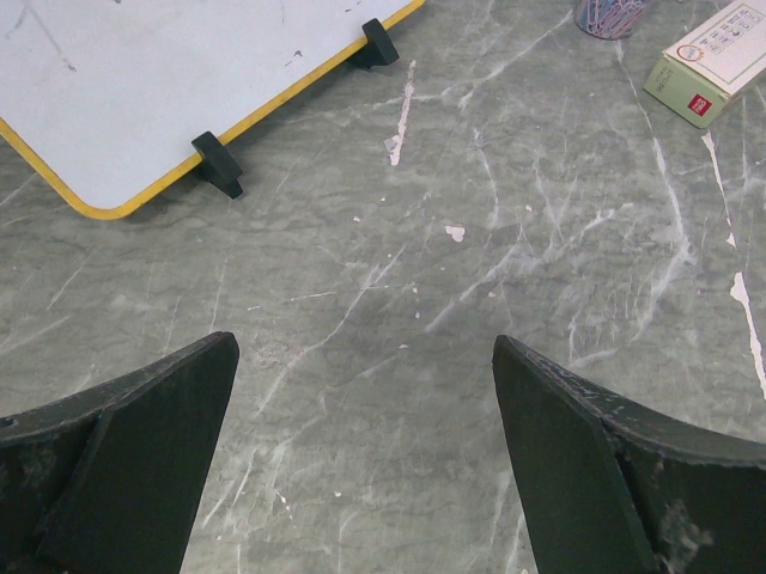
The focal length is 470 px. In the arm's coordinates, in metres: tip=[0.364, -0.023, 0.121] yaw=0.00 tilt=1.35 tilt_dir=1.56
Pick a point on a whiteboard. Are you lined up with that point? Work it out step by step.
Whiteboard: pixel (145, 84)
Going straight down, the gripper lands at: (376, 420)
Gap right in the image ≈ -0.136 m
Gap up in the image ≈ 0.175 m
Image right, in the arm's axes = (cos(yaw), sin(yaw)) = (cos(0.00), sin(0.00)) = (1.000, 0.000)
Image up, in the arm's axes = (-sin(yaw), cos(yaw)) = (0.000, 1.000)
Move = gap right × image right + gap up × image up = -0.136 × (1.000, 0.000) + 0.175 × (0.000, 1.000) = (-0.136, 0.175) m
Goal = tip + move = (0.364, -0.023) + (-0.136, 0.175) = (0.228, 0.152) m
Length of the move = √((-0.136)² + 0.175²) = 0.222 m
Lined up (within 0.02 m)? 0.222 ≥ 0.02, so no
